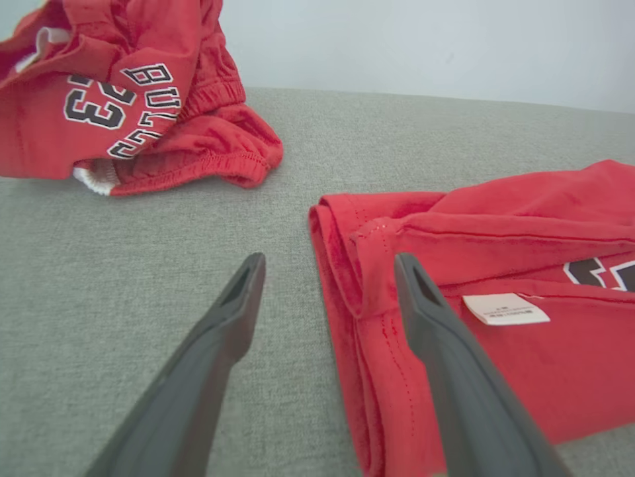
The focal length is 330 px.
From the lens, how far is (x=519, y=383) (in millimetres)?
133

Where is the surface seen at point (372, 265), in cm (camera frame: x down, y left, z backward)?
(1.1, -2.2, -13.0)

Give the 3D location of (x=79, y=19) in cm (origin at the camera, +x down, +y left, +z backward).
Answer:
(-10.7, 11.7, -15.2)

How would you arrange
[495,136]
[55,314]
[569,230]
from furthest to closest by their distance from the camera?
[495,136] > [569,230] > [55,314]

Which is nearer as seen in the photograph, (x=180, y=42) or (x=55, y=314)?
(x=55, y=314)

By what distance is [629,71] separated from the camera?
21.99 inches

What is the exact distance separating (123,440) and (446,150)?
259 mm

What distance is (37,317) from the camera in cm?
13.7

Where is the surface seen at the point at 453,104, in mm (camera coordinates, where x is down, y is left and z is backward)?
(-144, -145, -339)

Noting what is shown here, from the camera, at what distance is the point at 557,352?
14.3 cm

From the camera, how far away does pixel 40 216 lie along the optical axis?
172 millimetres

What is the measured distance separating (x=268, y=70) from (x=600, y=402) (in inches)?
20.01

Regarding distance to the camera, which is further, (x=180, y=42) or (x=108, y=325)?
(x=180, y=42)

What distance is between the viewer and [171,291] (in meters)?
0.149

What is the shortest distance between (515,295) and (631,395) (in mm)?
63

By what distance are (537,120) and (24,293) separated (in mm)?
438

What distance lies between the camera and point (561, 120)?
344mm

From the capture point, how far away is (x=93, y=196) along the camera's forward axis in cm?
18.3

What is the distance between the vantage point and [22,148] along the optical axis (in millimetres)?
160

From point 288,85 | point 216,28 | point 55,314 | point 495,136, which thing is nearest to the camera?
point 55,314

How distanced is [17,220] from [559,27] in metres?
0.713

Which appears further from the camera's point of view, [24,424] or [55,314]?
[55,314]

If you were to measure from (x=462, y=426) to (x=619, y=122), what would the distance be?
49.7cm
